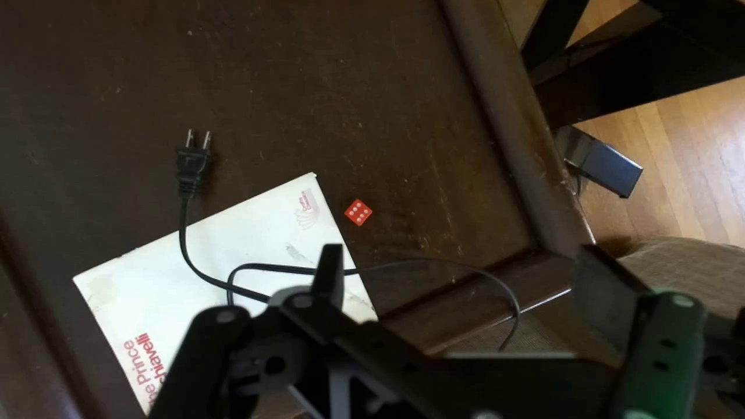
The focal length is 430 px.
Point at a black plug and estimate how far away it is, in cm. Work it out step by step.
Pixel: (192, 156)
Opposite edges: (193, 136), (193, 196)
Size in the image = 196 - 136 = 60 px
Actual size ≈ 4.7 cm
Depth = focal length × actual size / size in the image = 430 × 4.7 / 60 = 33.7 cm
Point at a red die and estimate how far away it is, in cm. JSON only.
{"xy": [358, 211], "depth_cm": 32.8}
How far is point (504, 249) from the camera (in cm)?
33.4
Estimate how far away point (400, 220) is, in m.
0.331
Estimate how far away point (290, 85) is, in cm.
32.4
